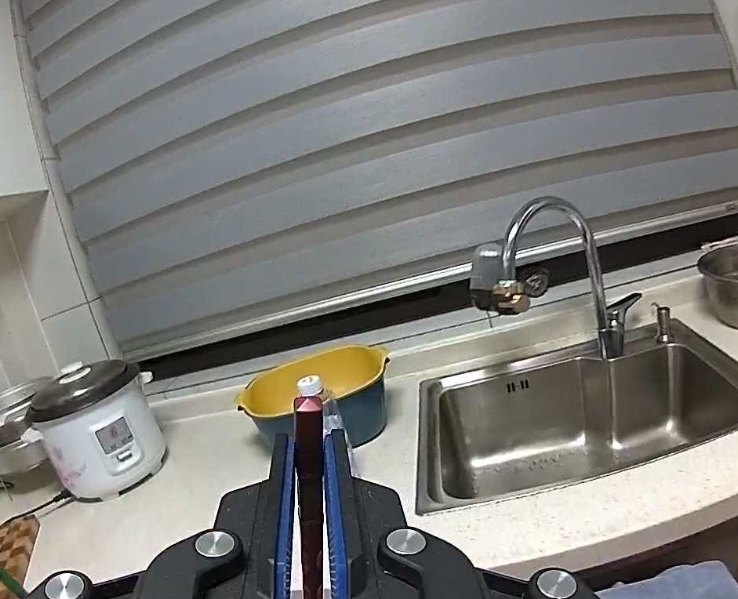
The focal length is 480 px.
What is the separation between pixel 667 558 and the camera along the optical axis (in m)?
0.43

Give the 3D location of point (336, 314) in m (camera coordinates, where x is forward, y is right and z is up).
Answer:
(1.100, -0.074, -0.033)

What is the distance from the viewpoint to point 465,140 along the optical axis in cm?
95.3

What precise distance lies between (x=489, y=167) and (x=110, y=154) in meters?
0.87

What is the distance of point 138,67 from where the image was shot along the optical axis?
96.2 centimetres

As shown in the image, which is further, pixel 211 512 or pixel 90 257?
pixel 90 257

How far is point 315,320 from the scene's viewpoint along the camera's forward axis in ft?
3.64

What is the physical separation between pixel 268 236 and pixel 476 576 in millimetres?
1014

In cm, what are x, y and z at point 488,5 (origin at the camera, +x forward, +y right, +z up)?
(87.4, 26.8, 62.0)

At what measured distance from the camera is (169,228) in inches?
41.41

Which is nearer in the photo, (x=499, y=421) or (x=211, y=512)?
(x=211, y=512)

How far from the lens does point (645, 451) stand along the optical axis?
83.2cm

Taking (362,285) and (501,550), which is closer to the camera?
(501,550)

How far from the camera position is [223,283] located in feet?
3.52

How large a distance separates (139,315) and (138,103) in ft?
1.72

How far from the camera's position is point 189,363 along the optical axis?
116.8 cm

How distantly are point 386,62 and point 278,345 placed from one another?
2.251 feet
